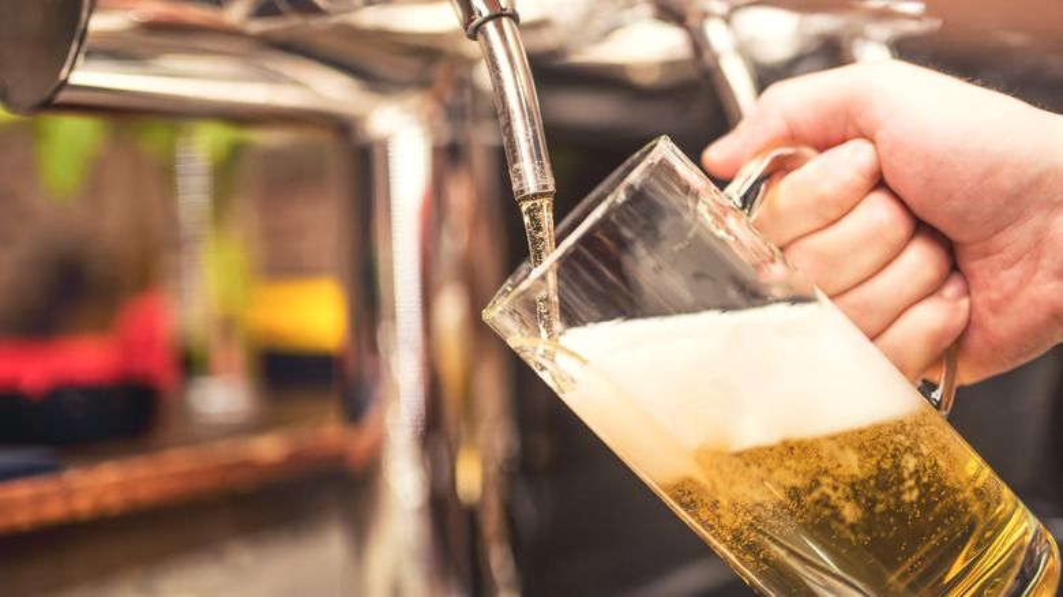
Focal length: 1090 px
In real life, the glass rim is about 8.1 centimetres long.
Taking its longest dimension, the glass handle measures about 11.4 centimetres.
Side to side, the width of the metal pipe at x=517, y=109 is about 1.1 centimetres.
Depth-wise, of the metal pipe at x=517, y=109 and the glass handle, the nearer is the metal pipe.
